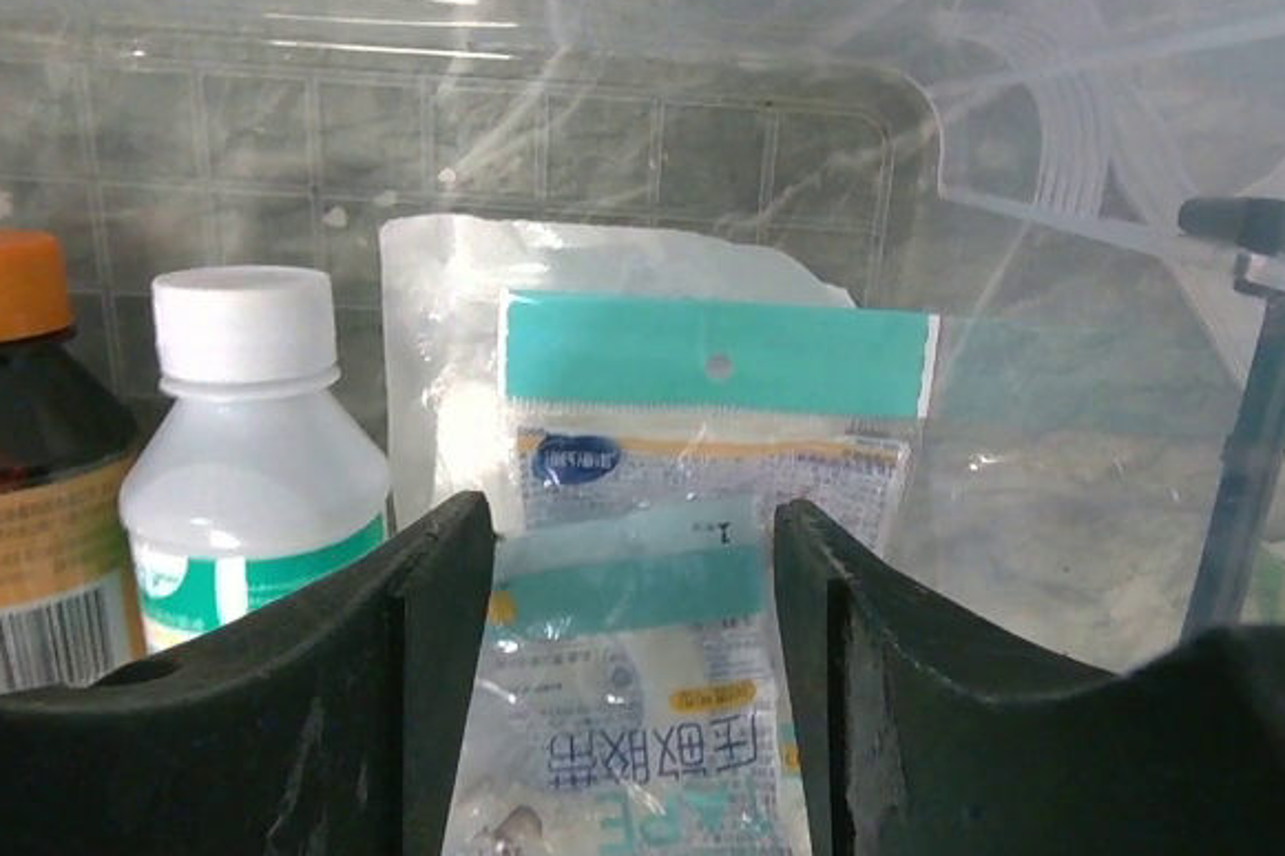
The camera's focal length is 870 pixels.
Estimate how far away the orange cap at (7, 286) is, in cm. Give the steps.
True size ≈ 1.8 cm
Edge pixels: (7, 233), (7, 339)
Apparent size = 339 − 233 = 106 px
Distance from the camera = focal length × true size ÷ apparent size = 870 × 1.8 ÷ 106 = 14.8 cm
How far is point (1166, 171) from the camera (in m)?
0.170
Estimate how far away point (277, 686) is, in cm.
7.4
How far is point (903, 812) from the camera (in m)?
0.071
